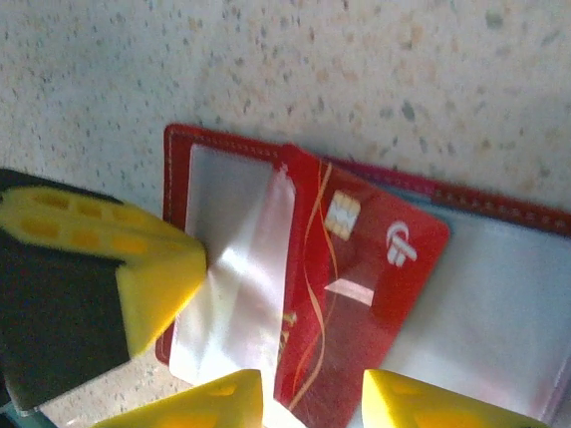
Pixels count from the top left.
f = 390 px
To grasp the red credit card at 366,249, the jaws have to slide right.
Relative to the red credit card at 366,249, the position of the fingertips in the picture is lower.
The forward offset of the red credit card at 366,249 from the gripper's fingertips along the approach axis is 0.027 m.
